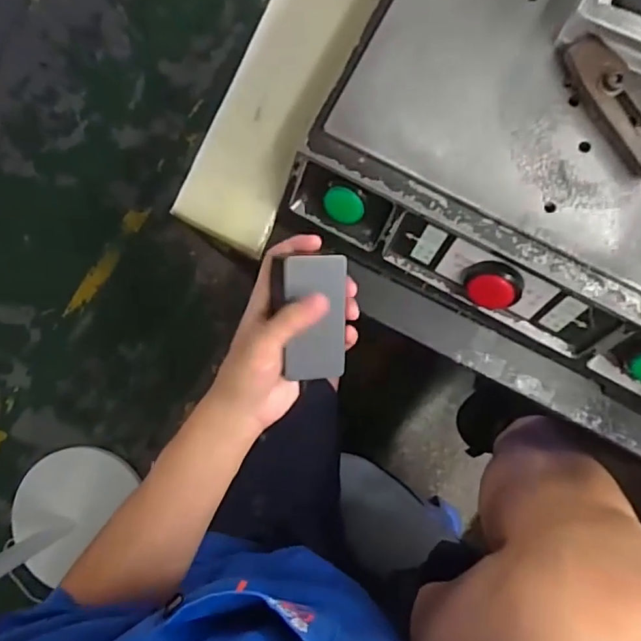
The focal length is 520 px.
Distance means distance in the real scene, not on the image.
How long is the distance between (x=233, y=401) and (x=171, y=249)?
859 mm

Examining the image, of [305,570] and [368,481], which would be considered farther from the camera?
[368,481]

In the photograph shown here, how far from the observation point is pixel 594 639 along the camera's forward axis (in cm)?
28.8

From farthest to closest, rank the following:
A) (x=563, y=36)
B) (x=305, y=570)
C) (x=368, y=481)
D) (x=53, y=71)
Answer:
(x=53, y=71) → (x=368, y=481) → (x=305, y=570) → (x=563, y=36)

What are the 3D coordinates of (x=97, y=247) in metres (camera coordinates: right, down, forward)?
(-0.526, -0.169, 1.179)

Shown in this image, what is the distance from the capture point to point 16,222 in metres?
1.12

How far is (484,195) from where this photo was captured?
39.7cm

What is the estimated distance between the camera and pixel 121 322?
3.905 feet

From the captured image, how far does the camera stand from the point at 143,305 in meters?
1.19

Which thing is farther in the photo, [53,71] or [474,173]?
[53,71]

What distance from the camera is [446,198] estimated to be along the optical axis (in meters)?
0.41

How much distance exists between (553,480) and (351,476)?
0.897 feet

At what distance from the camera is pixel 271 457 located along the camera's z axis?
0.56 m

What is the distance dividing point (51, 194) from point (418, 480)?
1036 millimetres

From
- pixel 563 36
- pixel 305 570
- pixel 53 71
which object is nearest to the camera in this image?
pixel 563 36

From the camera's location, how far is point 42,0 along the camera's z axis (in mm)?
1122

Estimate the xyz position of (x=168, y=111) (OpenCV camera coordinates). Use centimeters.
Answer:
(-35.0, -47.0, 116.2)

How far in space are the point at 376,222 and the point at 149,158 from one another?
88.9 centimetres

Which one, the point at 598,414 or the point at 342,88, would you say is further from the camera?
the point at 598,414

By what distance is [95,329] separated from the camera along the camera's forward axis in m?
1.19

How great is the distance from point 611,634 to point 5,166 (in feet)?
4.14

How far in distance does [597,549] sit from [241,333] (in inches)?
10.51

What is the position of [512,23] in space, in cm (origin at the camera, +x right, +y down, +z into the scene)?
(14.0, -22.1, 40.7)
